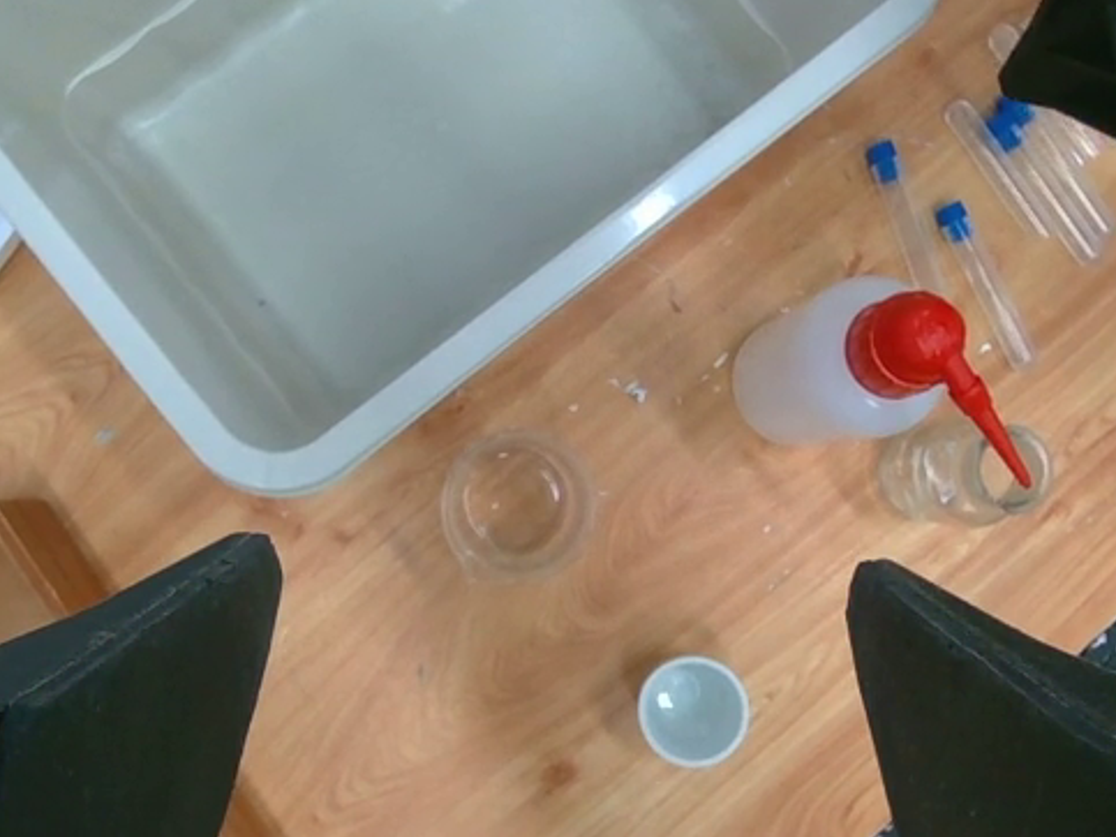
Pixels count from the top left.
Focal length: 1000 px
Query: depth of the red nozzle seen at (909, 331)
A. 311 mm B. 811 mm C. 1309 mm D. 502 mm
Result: A
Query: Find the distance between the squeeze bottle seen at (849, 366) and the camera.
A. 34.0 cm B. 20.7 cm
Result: A
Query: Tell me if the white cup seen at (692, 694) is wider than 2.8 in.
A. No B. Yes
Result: A
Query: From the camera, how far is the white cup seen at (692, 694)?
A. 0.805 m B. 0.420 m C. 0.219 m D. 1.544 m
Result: B
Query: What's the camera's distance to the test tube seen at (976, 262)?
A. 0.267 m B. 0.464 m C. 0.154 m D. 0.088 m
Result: B
